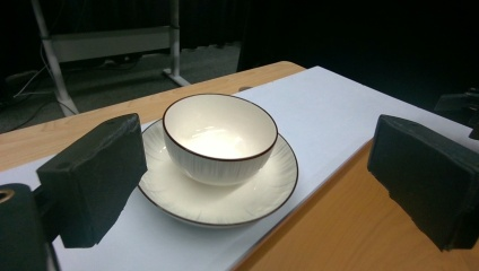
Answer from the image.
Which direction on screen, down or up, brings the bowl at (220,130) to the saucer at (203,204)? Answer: down
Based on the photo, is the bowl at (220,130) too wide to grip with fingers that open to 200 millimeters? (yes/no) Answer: No
